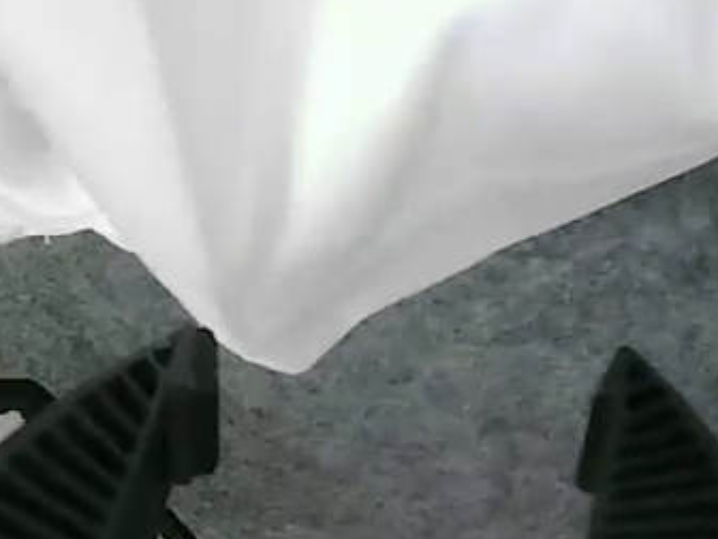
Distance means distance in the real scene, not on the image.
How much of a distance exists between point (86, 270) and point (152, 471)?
0.357ft

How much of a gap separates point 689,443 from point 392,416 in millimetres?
129

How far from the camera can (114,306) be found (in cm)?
21.6

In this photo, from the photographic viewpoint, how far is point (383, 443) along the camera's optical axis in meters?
0.24

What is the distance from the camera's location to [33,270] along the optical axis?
0.692 ft

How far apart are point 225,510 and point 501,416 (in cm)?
8.1

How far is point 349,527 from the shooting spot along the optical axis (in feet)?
0.86

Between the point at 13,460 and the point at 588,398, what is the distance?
0.15 m

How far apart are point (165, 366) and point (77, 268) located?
0.10 metres

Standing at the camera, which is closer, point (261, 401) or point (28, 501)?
point (28, 501)

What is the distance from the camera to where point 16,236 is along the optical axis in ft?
0.66

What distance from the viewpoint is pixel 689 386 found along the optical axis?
0.729 feet

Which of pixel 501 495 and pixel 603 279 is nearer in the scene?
pixel 603 279

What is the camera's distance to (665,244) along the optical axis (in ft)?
0.65

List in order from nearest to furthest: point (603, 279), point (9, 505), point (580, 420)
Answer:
point (9, 505) → point (603, 279) → point (580, 420)

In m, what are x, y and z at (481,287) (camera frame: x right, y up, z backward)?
(0.026, -0.004, -0.206)

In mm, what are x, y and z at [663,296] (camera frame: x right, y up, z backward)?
(63, -5, -206)

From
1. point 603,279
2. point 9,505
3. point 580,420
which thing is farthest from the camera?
point 580,420

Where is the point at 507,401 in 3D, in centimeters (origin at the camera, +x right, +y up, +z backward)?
(3.4, -3.0, -22.8)

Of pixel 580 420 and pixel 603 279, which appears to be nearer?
pixel 603 279

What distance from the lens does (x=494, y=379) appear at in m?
0.22

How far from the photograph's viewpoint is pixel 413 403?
231 millimetres
